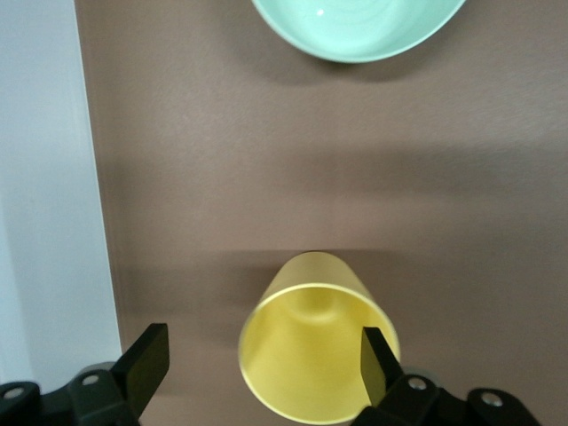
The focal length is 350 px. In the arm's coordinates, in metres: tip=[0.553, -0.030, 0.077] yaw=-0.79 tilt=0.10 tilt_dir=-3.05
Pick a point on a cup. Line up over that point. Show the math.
Cup: at (311, 356)
Where the gripper would land: (279, 284)
Error right in the image ≈ 0.022 m
Error up in the image ≈ -0.035 m
Image right, in the arm's axes = (cos(yaw), sin(yaw)) = (cos(-0.79), sin(-0.79)) = (0.704, -0.710)
Image up, in the arm's axes = (-sin(yaw), cos(yaw)) = (0.710, 0.704)
Move = error right × image right + error up × image up = 0.022 × (0.704, -0.710) + (-0.035) × (0.710, 0.704) = (-0.009, -0.040) m
New position = tip + move = (0.553, -0.030) + (-0.009, -0.040) = (0.544, -0.070) m
Distance to move = √((-0.009)² + (-0.040)²) = 0.041 m
Lined up already (within 0.02 m)? 0.041 ≥ 0.02, so no
